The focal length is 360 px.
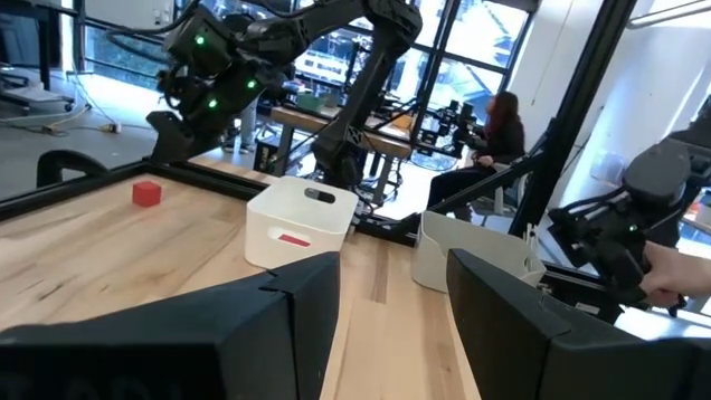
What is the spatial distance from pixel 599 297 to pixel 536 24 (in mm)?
3717

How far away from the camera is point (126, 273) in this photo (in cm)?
42.0

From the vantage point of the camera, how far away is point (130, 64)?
14.238 ft

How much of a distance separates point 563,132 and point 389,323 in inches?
17.34

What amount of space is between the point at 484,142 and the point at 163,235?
1.771 meters

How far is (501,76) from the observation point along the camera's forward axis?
3.724m

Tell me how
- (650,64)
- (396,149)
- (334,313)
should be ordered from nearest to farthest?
1. (334,313)
2. (396,149)
3. (650,64)

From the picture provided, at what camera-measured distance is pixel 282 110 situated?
6.565 feet

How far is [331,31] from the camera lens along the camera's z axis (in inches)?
21.75

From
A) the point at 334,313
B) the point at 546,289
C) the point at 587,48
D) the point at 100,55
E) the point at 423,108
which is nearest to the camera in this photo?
the point at 334,313

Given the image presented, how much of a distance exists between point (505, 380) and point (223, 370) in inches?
2.29

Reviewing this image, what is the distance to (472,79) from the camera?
12.524 feet

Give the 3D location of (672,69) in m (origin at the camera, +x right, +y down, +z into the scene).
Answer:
(2.987, -1.228, 3.347)

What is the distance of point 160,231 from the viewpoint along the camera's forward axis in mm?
521

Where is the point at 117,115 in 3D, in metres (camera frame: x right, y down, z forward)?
(-2.436, -0.866, 3.720)

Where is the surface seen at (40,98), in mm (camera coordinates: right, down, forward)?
(-2894, -931, 3342)

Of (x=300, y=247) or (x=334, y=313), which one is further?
(x=300, y=247)

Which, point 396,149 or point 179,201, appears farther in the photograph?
point 396,149

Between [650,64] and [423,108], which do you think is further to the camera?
[650,64]

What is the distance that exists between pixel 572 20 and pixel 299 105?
2.988m

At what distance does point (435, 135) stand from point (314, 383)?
2.453m

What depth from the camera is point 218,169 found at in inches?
31.49

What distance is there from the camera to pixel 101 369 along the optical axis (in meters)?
0.036
